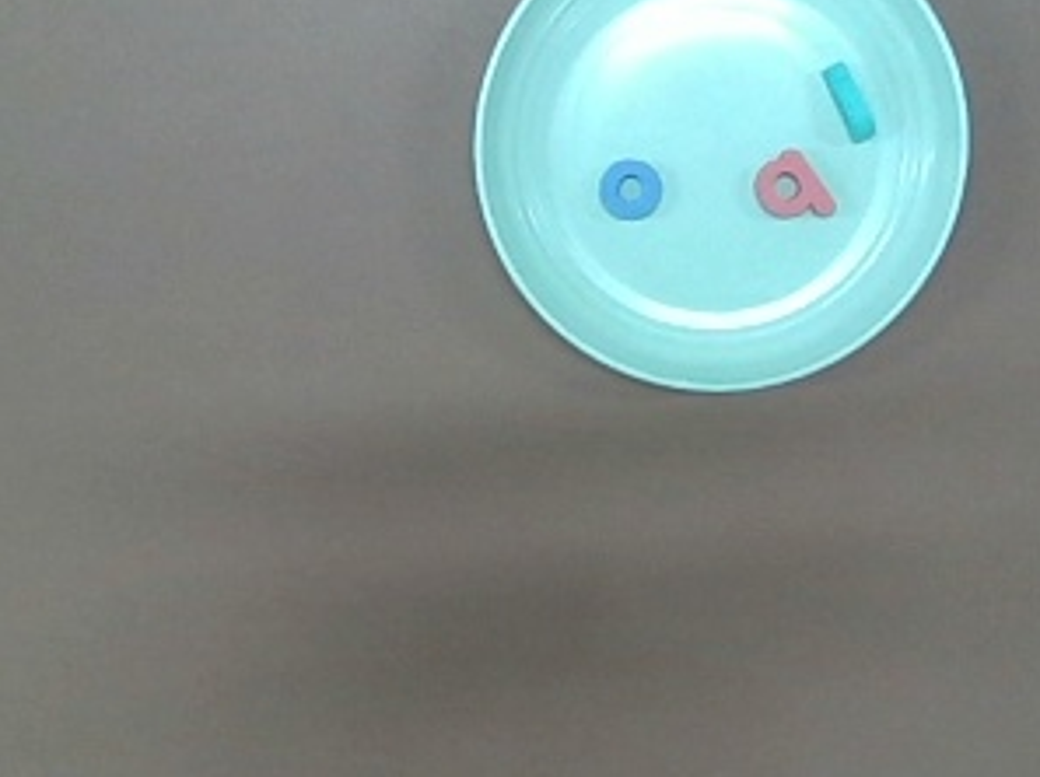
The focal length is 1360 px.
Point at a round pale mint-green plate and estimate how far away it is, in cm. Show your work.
Pixel: (712, 36)
Edges: (477, 145), (968, 145)
Size in pixels = 968 - 477 = 491 px
True size ≈ 19.7 cm
Distance = focal length * true size / size in pixels = 1360 * 19.7 / 491 = 54.6 cm
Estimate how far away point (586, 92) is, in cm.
55.8
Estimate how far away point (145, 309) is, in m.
0.582
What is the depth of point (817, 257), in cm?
56.6
